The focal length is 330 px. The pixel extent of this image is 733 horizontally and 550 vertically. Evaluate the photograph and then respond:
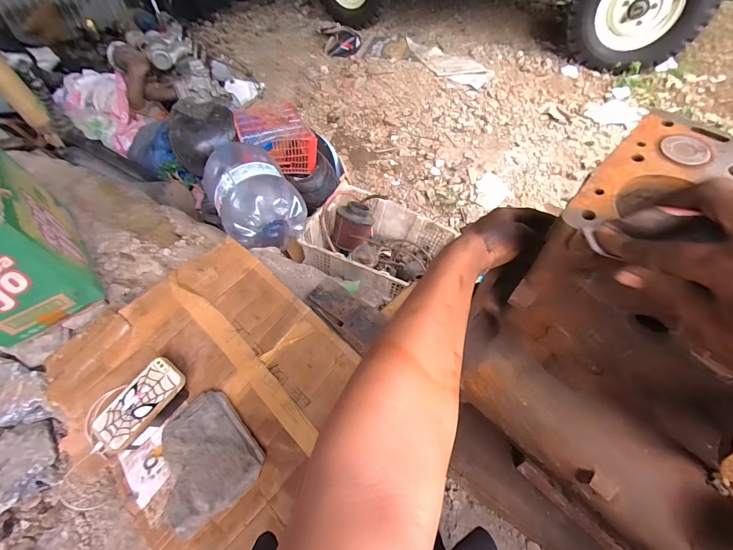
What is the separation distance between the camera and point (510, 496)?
0.571m

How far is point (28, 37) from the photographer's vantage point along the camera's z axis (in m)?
1.767

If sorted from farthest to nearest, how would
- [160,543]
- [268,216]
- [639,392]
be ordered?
1. [268,216]
2. [160,543]
3. [639,392]

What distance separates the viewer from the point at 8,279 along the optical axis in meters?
0.582

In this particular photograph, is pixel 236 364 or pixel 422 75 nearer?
pixel 236 364

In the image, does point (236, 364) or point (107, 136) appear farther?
point (107, 136)

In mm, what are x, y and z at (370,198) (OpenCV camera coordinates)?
(12, -281, 1226)

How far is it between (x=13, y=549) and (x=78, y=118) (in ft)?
4.868

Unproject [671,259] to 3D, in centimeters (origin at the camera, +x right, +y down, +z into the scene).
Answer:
(18.7, -1.0, 20.5)

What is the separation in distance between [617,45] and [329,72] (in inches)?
69.57

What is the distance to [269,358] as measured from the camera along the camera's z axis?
0.663 m

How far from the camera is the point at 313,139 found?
48.03 inches

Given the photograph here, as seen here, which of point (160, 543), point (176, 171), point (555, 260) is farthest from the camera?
point (176, 171)

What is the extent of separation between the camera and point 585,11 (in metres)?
1.918

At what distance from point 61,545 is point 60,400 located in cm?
23.1

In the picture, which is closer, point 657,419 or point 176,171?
point 657,419

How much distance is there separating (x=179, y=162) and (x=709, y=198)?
1401mm

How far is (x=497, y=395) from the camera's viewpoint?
484 mm

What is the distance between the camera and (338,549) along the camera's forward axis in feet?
0.523

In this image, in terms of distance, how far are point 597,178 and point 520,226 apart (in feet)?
0.303

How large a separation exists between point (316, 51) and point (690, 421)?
2774mm

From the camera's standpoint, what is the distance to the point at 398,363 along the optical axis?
24.1 cm

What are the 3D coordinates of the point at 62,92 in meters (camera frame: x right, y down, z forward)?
(-1.214, -0.730, 1.335)
